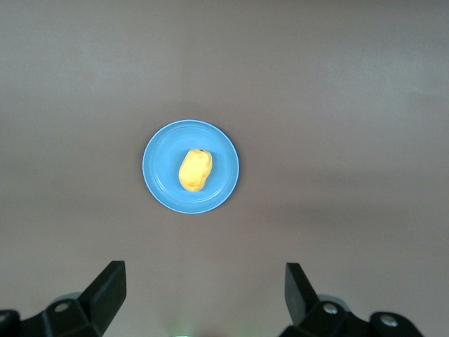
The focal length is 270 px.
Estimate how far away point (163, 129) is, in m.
0.54
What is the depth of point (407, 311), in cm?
65.1
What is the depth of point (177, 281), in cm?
64.1
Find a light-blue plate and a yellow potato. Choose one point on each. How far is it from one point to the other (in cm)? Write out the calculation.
Light-blue plate: pixel (167, 149), depth ≈ 56.8 cm
Yellow potato: pixel (195, 168), depth ≈ 53.5 cm
Offset across the image ≈ 7.5 cm
Depth offset = 56.8 - 53.5 = 3.3 cm
Distance = sqrt(offset across the image^2 + depth offset^2) = sqrt(7.5^2 + 3.3^2) = 8.2 cm
